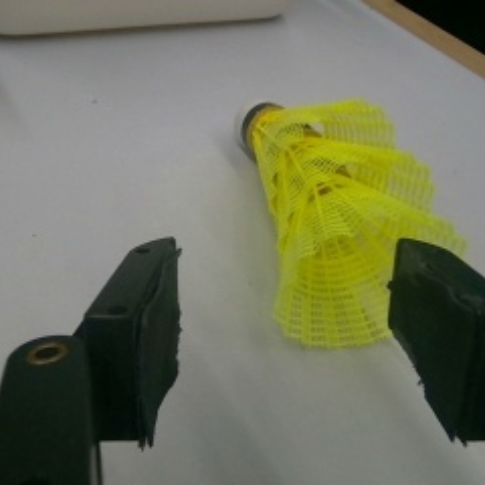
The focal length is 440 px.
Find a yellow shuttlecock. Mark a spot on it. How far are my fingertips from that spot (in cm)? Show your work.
Where the fingertips would meet: at (282, 276), depth ≈ 11.2 cm
Yellow shuttlecock: at (348, 186), depth ≈ 15.0 cm
Ahead = object depth − fingertip depth = 15.0 − 11.2 = 3.8 cm
Right of the fingertips ≈ 2.6 cm
Down from the fingertips ≈ -2.8 cm
Distance = √(ahead² + right² + down²) = √(3.8² + 2.6² + (-2.8)²) = 5.4 cm
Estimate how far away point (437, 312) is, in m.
0.082
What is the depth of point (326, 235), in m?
0.143
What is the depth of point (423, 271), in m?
0.087
